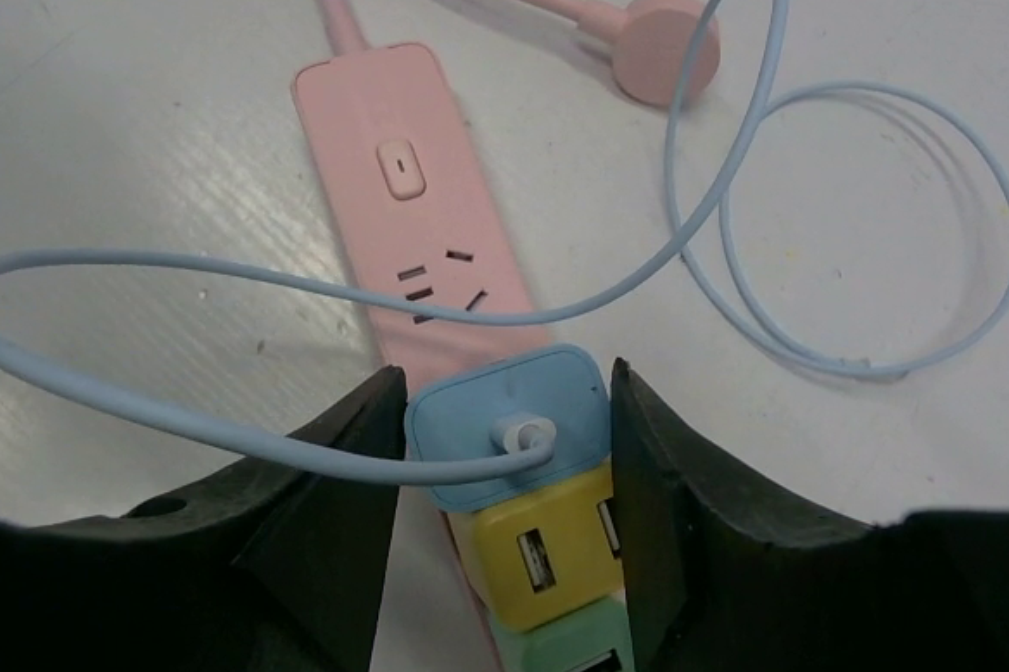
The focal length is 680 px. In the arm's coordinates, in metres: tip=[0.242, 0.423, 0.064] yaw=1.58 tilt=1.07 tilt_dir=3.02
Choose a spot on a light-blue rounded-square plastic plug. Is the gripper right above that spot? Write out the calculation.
Light-blue rounded-square plastic plug: at (500, 470)
Spot straight below the gripper: (506, 386)
Offset right in the image ≈ -0.005 m
Offset up in the image ≈ -0.017 m
Image right, in the arm's axes = (cos(yaw), sin(yaw)) = (cos(1.58), sin(1.58)) = (-0.009, 1.000)
Image up, in the arm's axes = (-sin(yaw), cos(yaw)) = (-1.000, -0.009)
Move = offset right × image right + offset up × image up = -0.005 × (-0.009, 1.000) + (-0.017) × (-1.000, -0.009) = (0.017, -0.005) m
New position = tip + move = (0.242, 0.423) + (0.017, -0.005) = (0.259, 0.418) m
Length of the move = √(0.017² + (-0.005)²) = 0.018 m
Lined up (within 0.02 m)? 0.018 < 0.02, so yes
